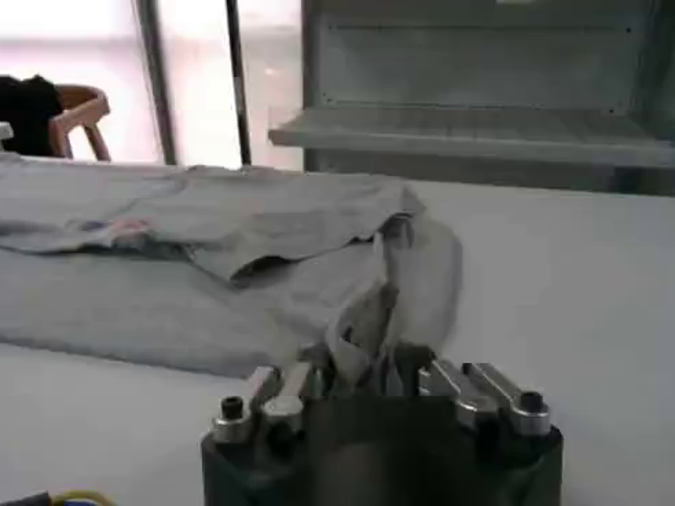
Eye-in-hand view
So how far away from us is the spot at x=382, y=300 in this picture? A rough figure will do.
It's about 27 centimeters away.
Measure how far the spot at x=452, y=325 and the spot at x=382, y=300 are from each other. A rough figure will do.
I'd say 4 centimeters.
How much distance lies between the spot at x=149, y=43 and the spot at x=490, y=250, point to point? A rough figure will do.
My estimate is 176 centimeters.
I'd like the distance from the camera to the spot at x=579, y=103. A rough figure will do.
About 122 centimeters.
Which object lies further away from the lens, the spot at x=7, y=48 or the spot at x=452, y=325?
That's the spot at x=7, y=48.
